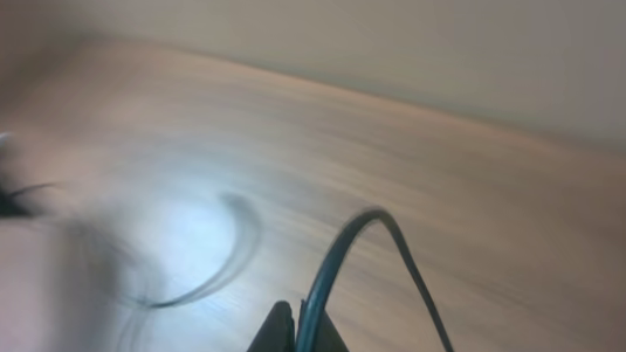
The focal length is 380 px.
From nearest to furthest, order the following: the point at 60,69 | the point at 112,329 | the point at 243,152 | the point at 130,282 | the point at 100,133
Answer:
the point at 112,329
the point at 130,282
the point at 243,152
the point at 100,133
the point at 60,69

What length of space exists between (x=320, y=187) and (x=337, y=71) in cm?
20.4

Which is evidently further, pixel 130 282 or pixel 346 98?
pixel 346 98

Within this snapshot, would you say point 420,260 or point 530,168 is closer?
point 420,260

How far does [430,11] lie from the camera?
459 millimetres

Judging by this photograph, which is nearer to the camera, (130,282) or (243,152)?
(130,282)

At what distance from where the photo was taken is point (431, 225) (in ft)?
1.535

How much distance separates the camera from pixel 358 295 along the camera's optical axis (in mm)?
436

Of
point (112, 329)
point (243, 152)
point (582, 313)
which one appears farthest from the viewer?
point (243, 152)

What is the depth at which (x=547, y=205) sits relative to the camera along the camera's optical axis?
1.499ft

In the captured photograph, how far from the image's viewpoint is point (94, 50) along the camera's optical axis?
0.828 m

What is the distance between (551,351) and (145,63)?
0.804 m

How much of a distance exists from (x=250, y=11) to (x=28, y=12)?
0.574 meters

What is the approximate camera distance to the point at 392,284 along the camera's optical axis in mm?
436

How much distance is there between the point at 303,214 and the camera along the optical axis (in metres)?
0.507

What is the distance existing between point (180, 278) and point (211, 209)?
0.338 ft

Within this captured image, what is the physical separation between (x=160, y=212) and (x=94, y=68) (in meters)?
0.442

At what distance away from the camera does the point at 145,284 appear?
48.9 centimetres

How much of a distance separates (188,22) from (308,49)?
246mm

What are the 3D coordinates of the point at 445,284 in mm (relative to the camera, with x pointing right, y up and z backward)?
(148, -122, -427)

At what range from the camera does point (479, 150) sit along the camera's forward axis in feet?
1.685

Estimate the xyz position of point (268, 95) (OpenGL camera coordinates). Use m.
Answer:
(-0.076, 0.137, -0.646)

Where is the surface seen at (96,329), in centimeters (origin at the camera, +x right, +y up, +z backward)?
(-27.5, -19.5, -46.7)
